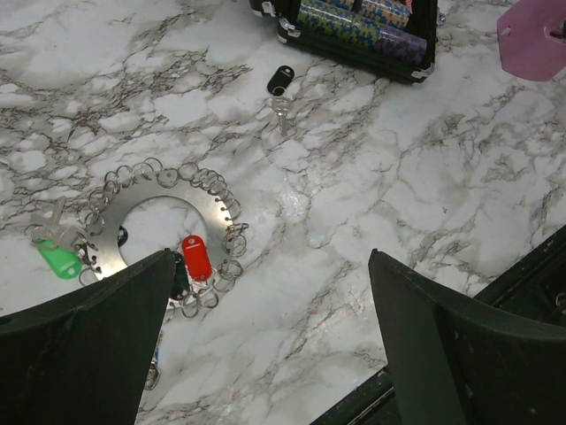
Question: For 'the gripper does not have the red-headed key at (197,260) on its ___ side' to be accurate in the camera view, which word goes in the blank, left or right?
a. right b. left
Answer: a.

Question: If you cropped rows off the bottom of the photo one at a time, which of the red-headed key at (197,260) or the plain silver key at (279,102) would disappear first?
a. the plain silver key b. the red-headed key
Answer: b.

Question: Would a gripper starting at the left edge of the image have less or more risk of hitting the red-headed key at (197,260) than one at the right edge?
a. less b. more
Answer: b.

